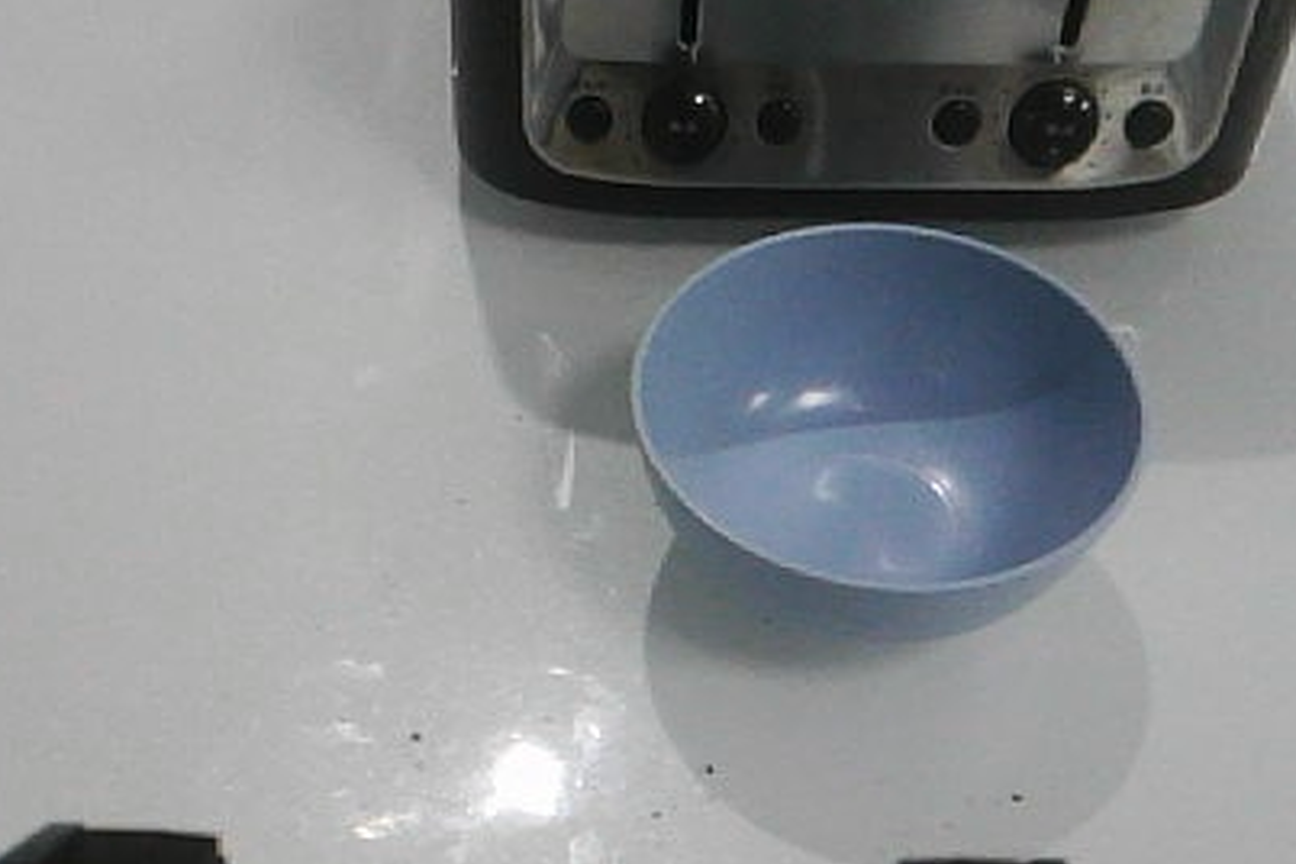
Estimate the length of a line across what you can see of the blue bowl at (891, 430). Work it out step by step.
Physical size ≈ 13.4 cm
Opposite edges: (633, 411), (1139, 411)
Size in the image = 1139 - 633 = 506 px
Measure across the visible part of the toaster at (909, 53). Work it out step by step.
Physical size ≈ 25.5 cm
Opposite edges: (452, 53), (1287, 53)
Size in the image = 1287 - 452 = 835 px
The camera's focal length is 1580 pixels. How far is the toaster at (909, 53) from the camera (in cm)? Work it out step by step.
Distance from the camera = focal length · physical size / size in the image = 1580 · 25.5 / 835 = 48.3 cm
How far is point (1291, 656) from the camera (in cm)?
43.2
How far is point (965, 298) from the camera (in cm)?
45.9
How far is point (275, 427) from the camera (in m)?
0.493
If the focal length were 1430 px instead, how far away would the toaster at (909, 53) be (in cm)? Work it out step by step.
Distance from the camera = focal length · physical size / size in the image = 1430 · 25.5 / 835 = 43.7 cm
